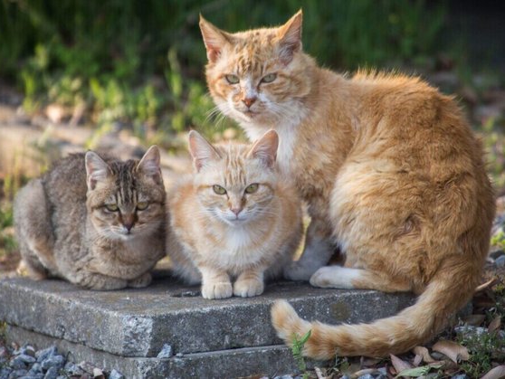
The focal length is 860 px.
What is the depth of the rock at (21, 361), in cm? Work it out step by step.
Edges: (10, 362), (36, 361)
Actual size ≈ 14.6 cm
Size in pixels = √((36 - 10)² + (362 - 361)²) = 26 px
Distance = focal length · actual size / size in pixels = 860 · 14.6 / 26 = 482.9 cm
